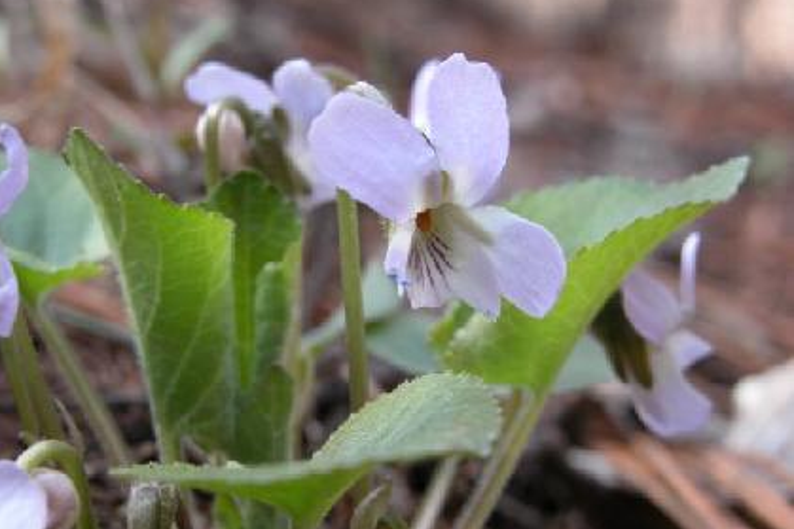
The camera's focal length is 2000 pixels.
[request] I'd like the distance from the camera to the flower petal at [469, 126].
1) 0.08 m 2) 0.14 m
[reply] 2)
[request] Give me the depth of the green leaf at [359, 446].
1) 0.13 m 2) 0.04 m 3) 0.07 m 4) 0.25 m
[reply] 1)
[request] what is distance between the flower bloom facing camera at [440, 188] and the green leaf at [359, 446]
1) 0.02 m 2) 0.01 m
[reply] 1)
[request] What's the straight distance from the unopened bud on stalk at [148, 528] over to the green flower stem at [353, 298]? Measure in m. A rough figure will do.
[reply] 0.03 m
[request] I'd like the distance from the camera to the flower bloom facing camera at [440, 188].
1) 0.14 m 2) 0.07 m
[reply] 1)
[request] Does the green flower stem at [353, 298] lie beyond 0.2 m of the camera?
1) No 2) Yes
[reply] 1)
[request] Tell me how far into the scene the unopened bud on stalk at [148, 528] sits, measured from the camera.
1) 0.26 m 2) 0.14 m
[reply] 2)
